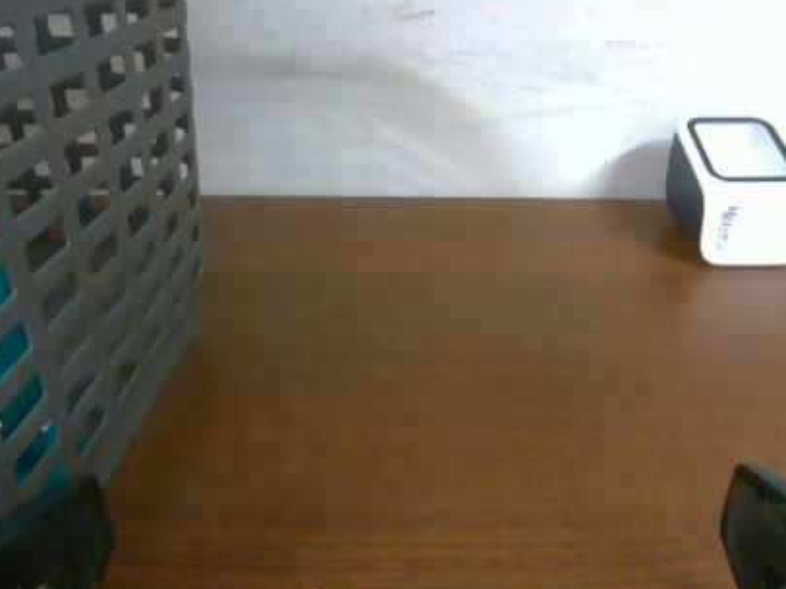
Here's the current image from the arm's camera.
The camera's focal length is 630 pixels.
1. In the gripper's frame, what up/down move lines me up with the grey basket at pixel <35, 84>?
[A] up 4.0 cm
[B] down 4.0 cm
A
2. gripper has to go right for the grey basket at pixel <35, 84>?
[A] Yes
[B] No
B
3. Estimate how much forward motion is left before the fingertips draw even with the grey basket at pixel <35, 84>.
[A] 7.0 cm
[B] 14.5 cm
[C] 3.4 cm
B
